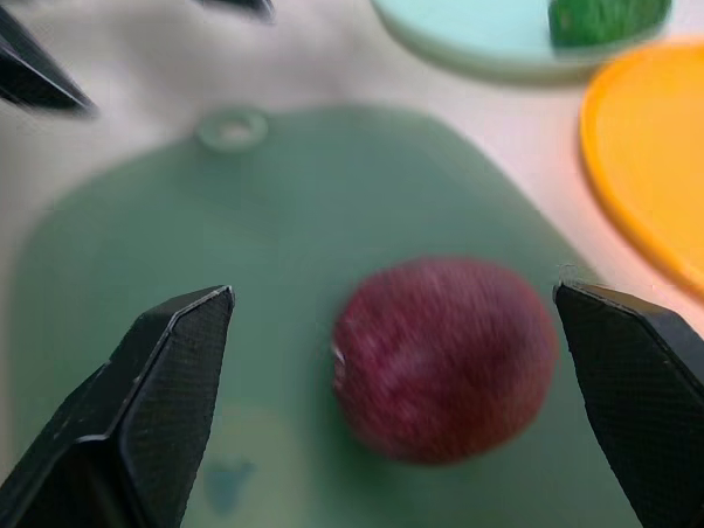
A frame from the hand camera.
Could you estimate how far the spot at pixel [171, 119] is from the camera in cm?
About 23.8 cm.
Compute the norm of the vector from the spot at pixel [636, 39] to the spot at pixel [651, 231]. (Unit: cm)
About 13.9 cm, straight-line.
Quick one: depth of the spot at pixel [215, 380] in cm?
Approximately 9.0 cm.
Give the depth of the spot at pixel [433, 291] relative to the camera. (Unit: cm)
Depth: 12.0 cm.
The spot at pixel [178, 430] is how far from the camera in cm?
7.0 cm or so.
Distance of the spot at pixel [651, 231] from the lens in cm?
Around 19.8 cm.
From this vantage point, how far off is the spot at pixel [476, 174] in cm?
That's 22.2 cm.
